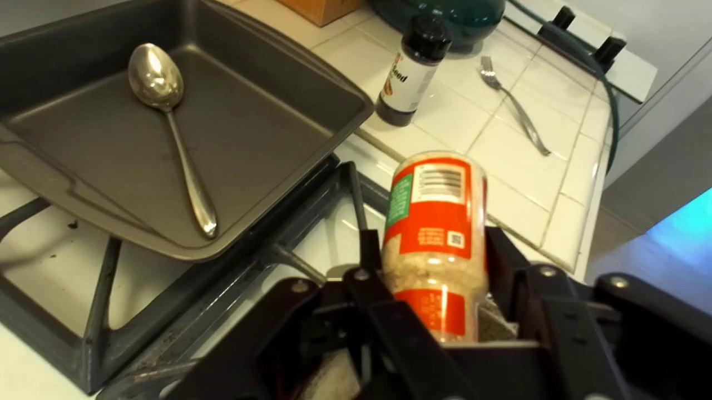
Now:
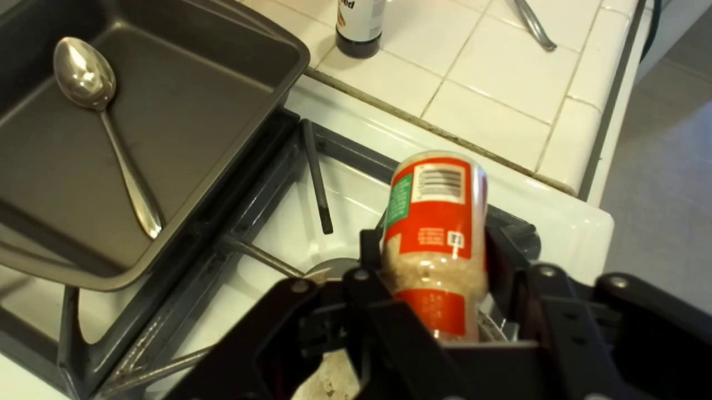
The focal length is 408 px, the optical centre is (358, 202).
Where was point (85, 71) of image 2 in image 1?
[158, 75]
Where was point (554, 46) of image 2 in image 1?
[548, 152]
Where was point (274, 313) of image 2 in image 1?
on the gripper
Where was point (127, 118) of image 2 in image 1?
[188, 124]
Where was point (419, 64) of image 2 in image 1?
[443, 142]
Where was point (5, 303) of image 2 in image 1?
[9, 274]
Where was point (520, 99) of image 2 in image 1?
[524, 186]
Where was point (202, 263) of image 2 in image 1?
[240, 270]
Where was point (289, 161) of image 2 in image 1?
[329, 195]
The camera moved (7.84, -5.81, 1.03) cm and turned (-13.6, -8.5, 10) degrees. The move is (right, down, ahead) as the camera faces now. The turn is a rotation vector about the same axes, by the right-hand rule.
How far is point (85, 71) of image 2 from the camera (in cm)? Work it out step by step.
Match in image 1: (158, 75)
Lens distortion: small
Corrected for the turn = (158, 75) rotated by (13.6, 8.5, -10) degrees = (186, 6)
Parallax in x = 186 − 85 = 101 px
Pixels from centre = 186 − 358 = -172 px
Depth = (focal length × move right − pixels from centre × move ahead) / parallax = (408 × 7.84 − (-172) × 1.03) / 101 = (3198.72 − (-177.16)) / 101 = 3375.88 / 101 = 33.4 cm
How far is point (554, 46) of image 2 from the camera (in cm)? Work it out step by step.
Match in image 1: (548, 152)
Lens distortion: small
Corrected for the turn = (548, 152) rotated by (13.6, 8.5, -10) degrees = (623, -5)
Parallax in x = 623 − 554 = 69 px
Pixels from centre = 623 − 358 = 265 px
Depth = (focal length × move right − pixels from centre × move ahead) / parallax = (408 × 7.84 − 265 × 1.03) / 69 = (3198.72 − 272.95) / 69 = 2925.77 / 69 = 42.4 cm
